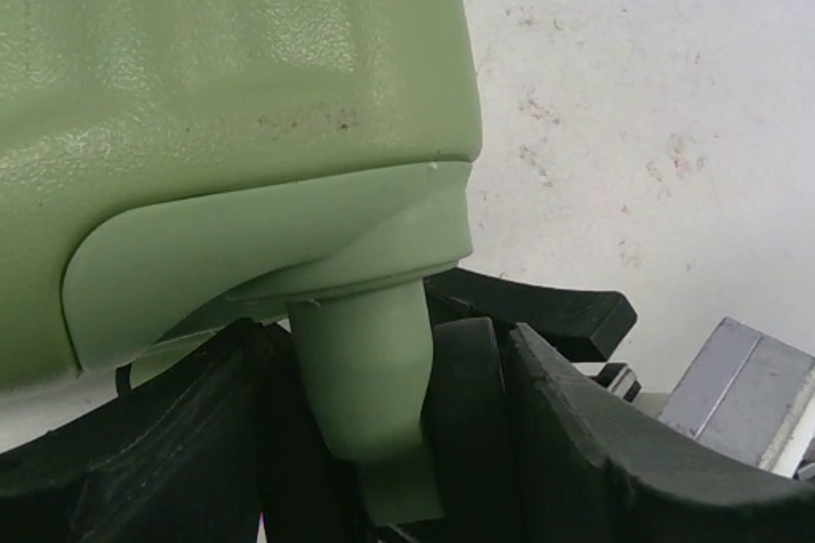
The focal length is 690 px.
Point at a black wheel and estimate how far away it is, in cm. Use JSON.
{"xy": [317, 526], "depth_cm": 13.1}
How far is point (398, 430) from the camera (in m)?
0.126
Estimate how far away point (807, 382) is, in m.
0.144
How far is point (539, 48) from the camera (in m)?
0.404
